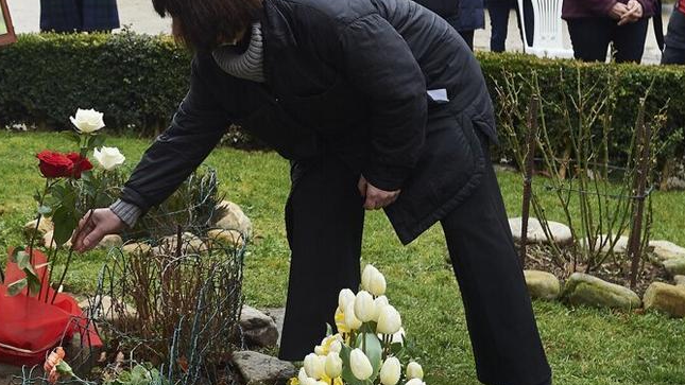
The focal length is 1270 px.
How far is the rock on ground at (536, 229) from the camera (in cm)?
594.9
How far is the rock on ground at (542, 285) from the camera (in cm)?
532.0
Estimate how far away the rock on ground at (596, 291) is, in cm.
525.8
